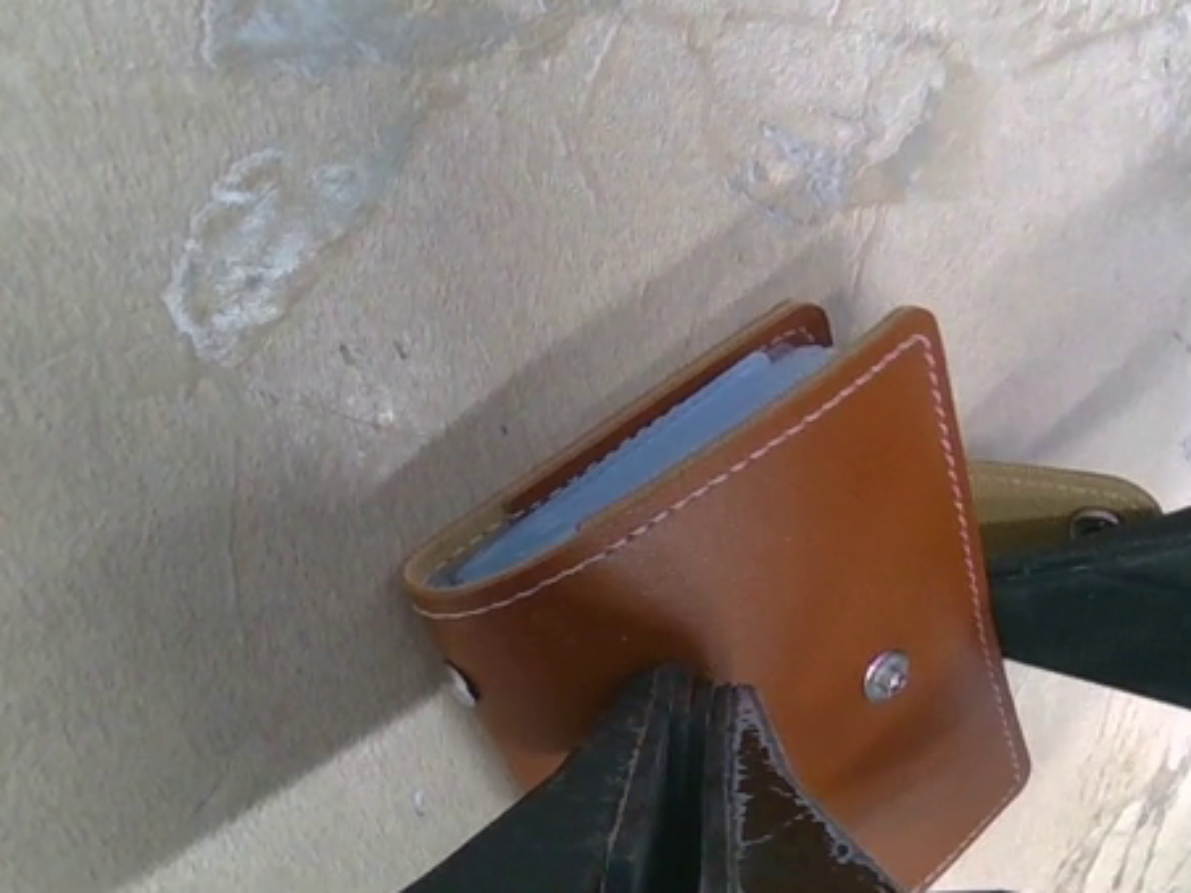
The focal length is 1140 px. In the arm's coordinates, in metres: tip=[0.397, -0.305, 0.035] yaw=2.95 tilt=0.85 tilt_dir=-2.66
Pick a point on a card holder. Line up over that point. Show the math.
Card holder: pixel (781, 567)
Spot straight below the gripper: (590, 635)
Offset right in the image ~ 0.014 m
Offset up in the image ~ 0.016 m
Image right, in the arm's axes = (cos(yaw), sin(yaw)) = (cos(2.95), sin(2.95)) = (-0.982, 0.190)
Image up, in the arm's axes = (-sin(yaw), cos(yaw)) = (-0.190, -0.982)
Move = offset right * image right + offset up * image up = 0.014 * (-0.982, 0.190) + 0.016 * (-0.190, -0.982) = (-0.017, -0.013) m
Target = tip + move = (0.397, -0.305) + (-0.017, -0.013) = (0.380, -0.318) m
Distance to move = sqrt((-0.017)**2 + (-0.013)**2) = 0.021 m
Lined up already (within 0.02 m)? 0.021 >= 0.02, so no
